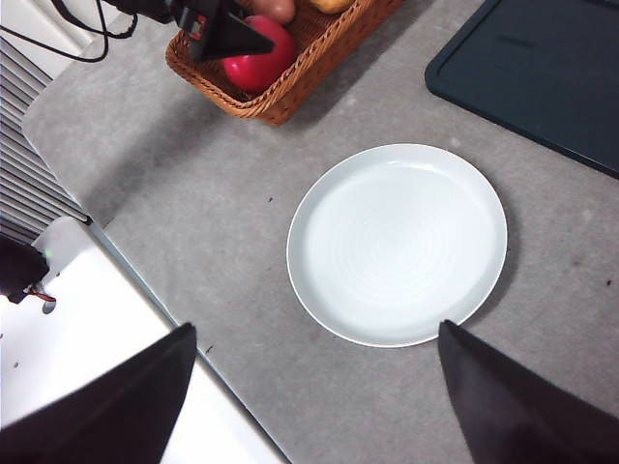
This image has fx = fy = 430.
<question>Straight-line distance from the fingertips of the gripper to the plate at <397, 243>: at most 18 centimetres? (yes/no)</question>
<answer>no</answer>
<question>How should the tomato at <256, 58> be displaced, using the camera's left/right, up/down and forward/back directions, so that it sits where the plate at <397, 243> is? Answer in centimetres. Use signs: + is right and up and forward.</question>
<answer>(13.2, -18.8, -7.1)</answer>
